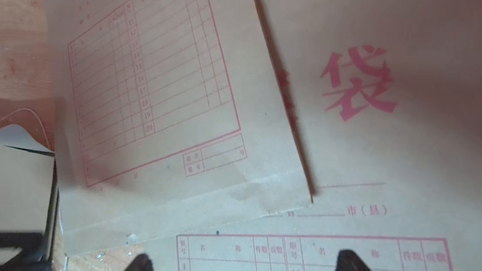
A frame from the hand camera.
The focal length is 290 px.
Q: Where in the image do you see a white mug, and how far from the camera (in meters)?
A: Not found
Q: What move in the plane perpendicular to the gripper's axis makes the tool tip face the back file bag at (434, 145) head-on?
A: Right by 0.094 m, then up by 0.006 m
